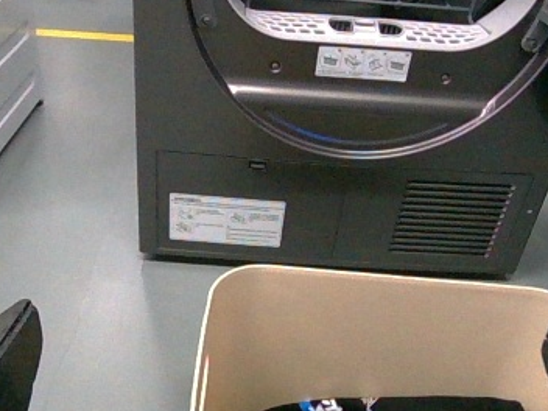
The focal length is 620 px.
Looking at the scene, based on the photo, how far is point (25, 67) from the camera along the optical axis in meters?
1.33

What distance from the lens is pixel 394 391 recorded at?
0.69 metres

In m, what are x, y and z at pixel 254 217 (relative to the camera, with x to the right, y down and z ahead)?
(-0.030, 0.018, 0.937)

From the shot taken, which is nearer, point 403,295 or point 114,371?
point 403,295

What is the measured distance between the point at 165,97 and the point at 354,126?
25.7cm

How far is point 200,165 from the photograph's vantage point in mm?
885

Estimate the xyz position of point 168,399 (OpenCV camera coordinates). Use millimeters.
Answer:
(-128, 235, 743)

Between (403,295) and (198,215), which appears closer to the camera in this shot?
(403,295)

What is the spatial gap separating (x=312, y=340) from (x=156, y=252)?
1.329 ft

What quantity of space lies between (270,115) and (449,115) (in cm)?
24.0

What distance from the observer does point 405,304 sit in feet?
2.05

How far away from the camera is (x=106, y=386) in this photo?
754 mm

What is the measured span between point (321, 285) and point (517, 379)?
0.25 m

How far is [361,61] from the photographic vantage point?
0.82m

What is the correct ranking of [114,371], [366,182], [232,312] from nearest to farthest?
1. [232,312]
2. [114,371]
3. [366,182]

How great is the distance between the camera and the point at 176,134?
0.85 meters

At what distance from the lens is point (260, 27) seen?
2.630 feet

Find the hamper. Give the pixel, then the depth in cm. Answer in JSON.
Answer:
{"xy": [235, 344], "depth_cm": 63.0}
